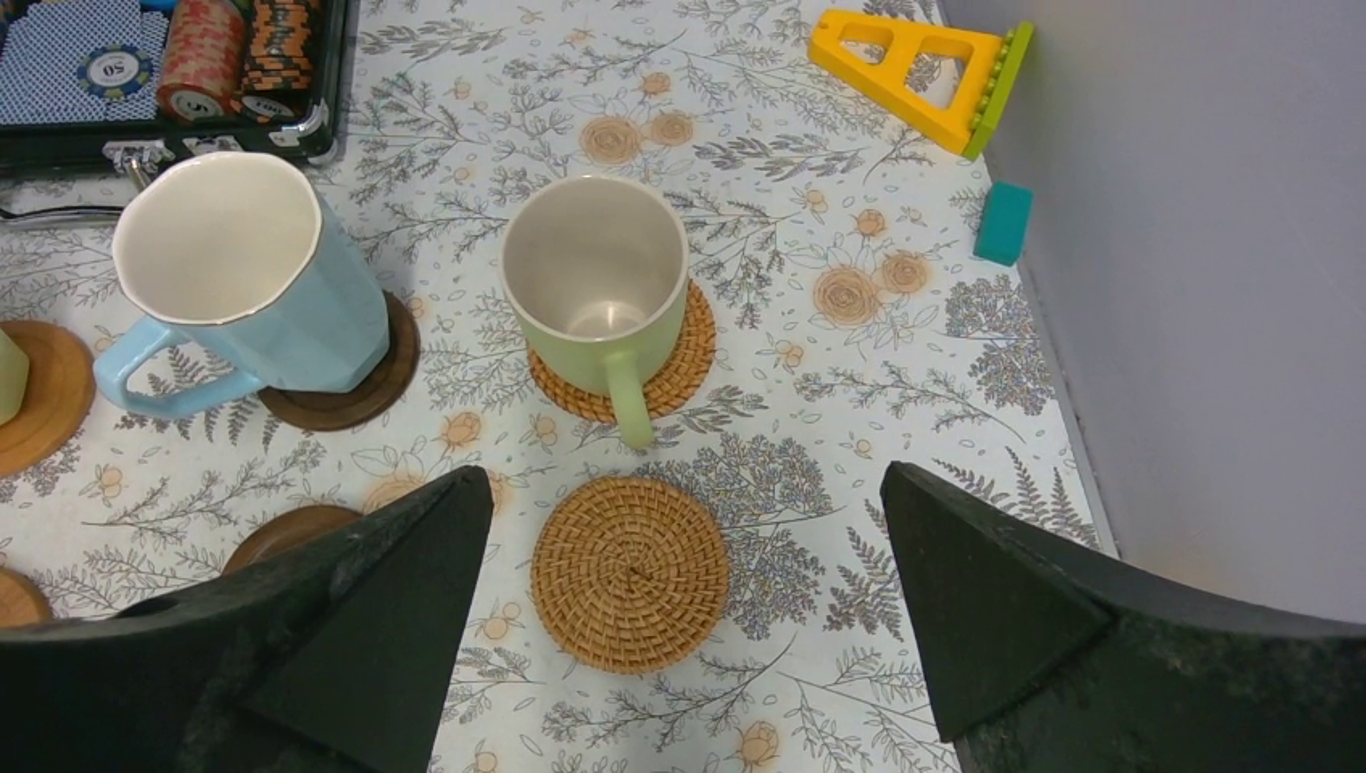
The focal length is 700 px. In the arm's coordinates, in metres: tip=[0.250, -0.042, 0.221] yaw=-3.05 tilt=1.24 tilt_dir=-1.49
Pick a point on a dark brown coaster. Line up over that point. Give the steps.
Dark brown coaster: pixel (319, 411)
Where the gripper would land: (678, 582)
Error right in the picture: about -0.194 m
Error up in the picture: about 0.088 m
Picture right, in the arm's axes = (cos(yaw), sin(yaw)) = (cos(-3.05), sin(-3.05)) = (-0.996, -0.091)
Picture up, in the arm's axes = (-sin(yaw), cos(yaw)) = (0.091, -0.996)
Move = error right * picture right + error up * picture up = -0.194 * (-0.996, -0.091) + 0.088 * (0.091, -0.996) = (0.201, -0.070) m
New position = tip + move = (0.250, -0.042) + (0.201, -0.070) = (0.451, -0.112) m
Length of the move = sqrt(0.201^2 + (-0.070)^2) = 0.213 m
Lined up already (within 0.02 m)? 0.213 >= 0.02, so no
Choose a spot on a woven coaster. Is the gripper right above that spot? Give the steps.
Woven coaster: pixel (629, 562)
Where the gripper would land: (678, 582)
Error right in the picture: about -0.025 m
Error up in the picture: about 0.009 m
Picture right, in the arm's axes = (cos(yaw), sin(yaw)) = (cos(-3.05), sin(-3.05)) = (-0.996, -0.091)
Picture up, in the arm's axes = (-sin(yaw), cos(yaw)) = (0.091, -0.996)
Move = error right * picture right + error up * picture up = -0.025 * (-0.996, -0.091) + 0.009 * (0.091, -0.996) = (0.026, -0.007) m
New position = tip + move = (0.250, -0.042) + (0.026, -0.007) = (0.276, -0.049) m
Length of the move = sqrt(0.026^2 + (-0.007)^2) = 0.027 m
Lined up (within 0.02 m)? 0.027 >= 0.02, so no
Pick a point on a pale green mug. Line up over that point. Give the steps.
Pale green mug: pixel (595, 245)
Where the gripper would land: (678, 582)
Error right in the picture: about -0.042 m
Error up in the picture: about 0.153 m
Picture right, in the arm's axes = (cos(yaw), sin(yaw)) = (cos(-3.05), sin(-3.05)) = (-0.996, -0.091)
Picture up, in the arm's axes = (-sin(yaw), cos(yaw)) = (0.091, -0.996)
Move = error right * picture right + error up * picture up = -0.042 * (-0.996, -0.091) + 0.153 * (0.091, -0.996) = (0.056, -0.149) m
New position = tip + move = (0.250, -0.042) + (0.056, -0.149) = (0.306, -0.191) m
Length of the move = sqrt(0.056^2 + (-0.149)^2) = 0.159 m
Lined up already (within 0.02 m)? 0.159 >= 0.02, so no
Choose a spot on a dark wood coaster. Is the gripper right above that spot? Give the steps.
Dark wood coaster: pixel (319, 514)
Where the gripper would land: (678, 582)
Error right in the picture: about -0.185 m
Error up in the picture: about 0.032 m
Picture right, in the arm's axes = (cos(yaw), sin(yaw)) = (cos(-3.05), sin(-3.05)) = (-0.996, -0.091)
Picture up, in the arm's axes = (-sin(yaw), cos(yaw)) = (0.091, -0.996)
Move = error right * picture right + error up * picture up = -0.185 * (-0.996, -0.091) + 0.032 * (0.091, -0.996) = (0.187, -0.015) m
New position = tip + move = (0.250, -0.042) + (0.187, -0.015) = (0.437, -0.057) m
Length of the move = sqrt(0.187^2 + (-0.015)^2) = 0.188 m
Lined up (within 0.02 m)? 0.188 >= 0.02, so no
